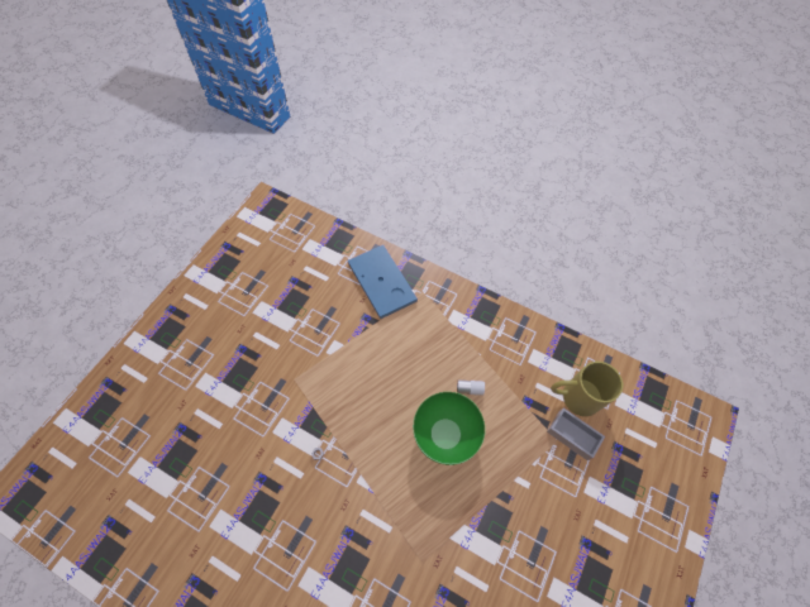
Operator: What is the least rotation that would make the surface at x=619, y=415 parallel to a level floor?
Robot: 0 degrees
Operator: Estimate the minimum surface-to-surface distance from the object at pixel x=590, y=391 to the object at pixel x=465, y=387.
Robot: 12 centimeters
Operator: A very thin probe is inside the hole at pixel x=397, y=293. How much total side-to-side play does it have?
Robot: 3 centimeters
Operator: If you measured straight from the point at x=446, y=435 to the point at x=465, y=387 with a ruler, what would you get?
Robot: 9 centimeters
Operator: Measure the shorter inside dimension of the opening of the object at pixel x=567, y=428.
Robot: 4 centimeters
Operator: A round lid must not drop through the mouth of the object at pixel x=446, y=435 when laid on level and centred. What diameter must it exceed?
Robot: 12 centimeters
